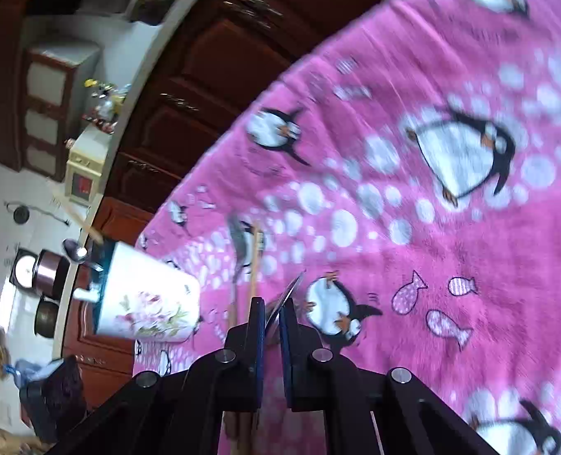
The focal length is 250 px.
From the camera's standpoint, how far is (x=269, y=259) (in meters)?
0.199

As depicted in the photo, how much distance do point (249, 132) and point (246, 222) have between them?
0.084 metres

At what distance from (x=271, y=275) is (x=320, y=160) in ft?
0.305

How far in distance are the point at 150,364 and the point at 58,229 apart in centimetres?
165.3

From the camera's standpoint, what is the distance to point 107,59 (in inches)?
38.00

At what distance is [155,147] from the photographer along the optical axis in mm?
946

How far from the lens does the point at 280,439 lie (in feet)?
0.392

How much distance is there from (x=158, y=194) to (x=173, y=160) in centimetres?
27.1

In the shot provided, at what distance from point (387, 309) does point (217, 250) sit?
0.199 m

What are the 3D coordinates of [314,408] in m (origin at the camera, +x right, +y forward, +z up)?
(0.011, 0.061, -0.053)

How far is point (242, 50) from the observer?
0.635m

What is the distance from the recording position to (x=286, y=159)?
0.184m

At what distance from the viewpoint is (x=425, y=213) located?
0.369ft

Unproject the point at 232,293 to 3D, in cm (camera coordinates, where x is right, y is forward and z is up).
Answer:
(-4.4, 22.6, -6.1)

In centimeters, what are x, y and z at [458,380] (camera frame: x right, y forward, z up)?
(7.4, 7.0, -6.0)

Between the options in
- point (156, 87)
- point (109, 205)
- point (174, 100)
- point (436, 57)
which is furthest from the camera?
point (109, 205)

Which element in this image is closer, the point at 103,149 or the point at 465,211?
the point at 465,211

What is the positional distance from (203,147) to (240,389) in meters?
1.035

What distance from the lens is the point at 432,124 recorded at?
0.109m

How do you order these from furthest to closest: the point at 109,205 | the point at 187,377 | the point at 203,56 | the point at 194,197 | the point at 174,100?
1. the point at 109,205
2. the point at 174,100
3. the point at 203,56
4. the point at 194,197
5. the point at 187,377

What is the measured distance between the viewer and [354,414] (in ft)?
0.155

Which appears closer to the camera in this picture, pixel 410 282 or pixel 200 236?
pixel 410 282
